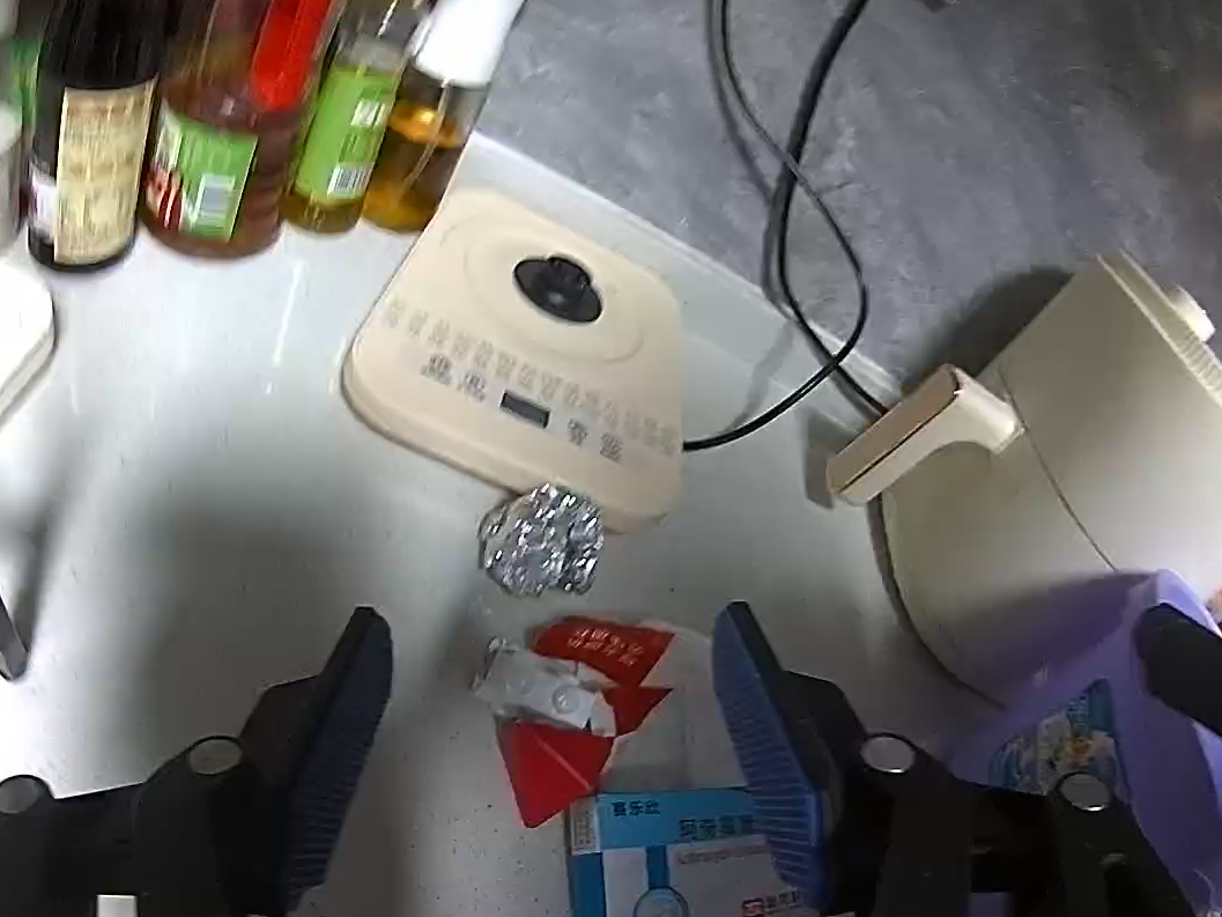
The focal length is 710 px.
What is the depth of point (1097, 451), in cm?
30.0
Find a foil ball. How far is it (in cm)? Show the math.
Position in the image: (543, 539)
Edges: (478, 540), (605, 540)
Span in pixels = 605 - 478 = 127 px
True span ~ 5.4 cm
Depth = focal length * true span / span in pixels = 710 * 5.4 / 127 = 30.2 cm
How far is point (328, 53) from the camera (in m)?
0.319
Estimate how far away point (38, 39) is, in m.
0.220
